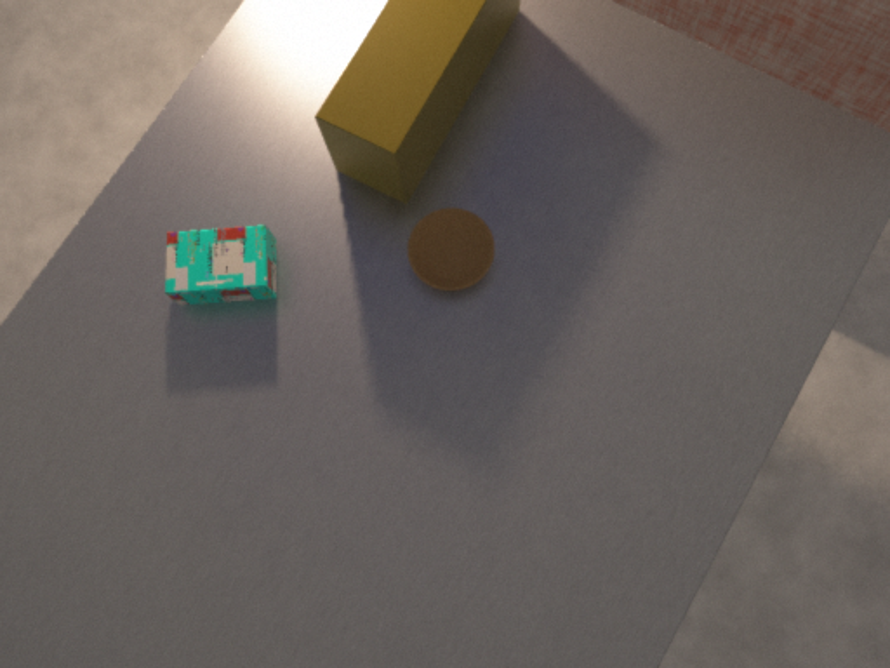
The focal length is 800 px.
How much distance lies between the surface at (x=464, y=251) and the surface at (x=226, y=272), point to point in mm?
213
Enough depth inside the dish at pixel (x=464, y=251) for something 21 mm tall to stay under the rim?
No
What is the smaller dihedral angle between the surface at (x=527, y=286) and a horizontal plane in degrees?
0
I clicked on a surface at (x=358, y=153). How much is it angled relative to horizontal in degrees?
90
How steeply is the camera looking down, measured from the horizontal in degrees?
75
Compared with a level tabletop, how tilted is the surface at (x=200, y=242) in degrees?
0
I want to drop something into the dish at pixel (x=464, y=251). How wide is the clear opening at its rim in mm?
74
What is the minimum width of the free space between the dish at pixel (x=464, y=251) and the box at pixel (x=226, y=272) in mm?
123
